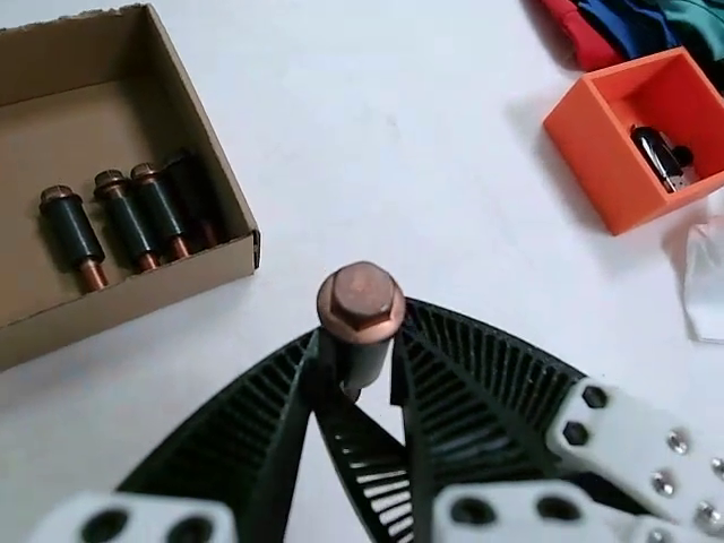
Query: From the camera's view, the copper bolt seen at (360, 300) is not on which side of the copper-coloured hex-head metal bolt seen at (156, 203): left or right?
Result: left
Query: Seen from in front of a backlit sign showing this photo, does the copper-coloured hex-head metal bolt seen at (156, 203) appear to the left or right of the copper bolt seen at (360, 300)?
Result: left
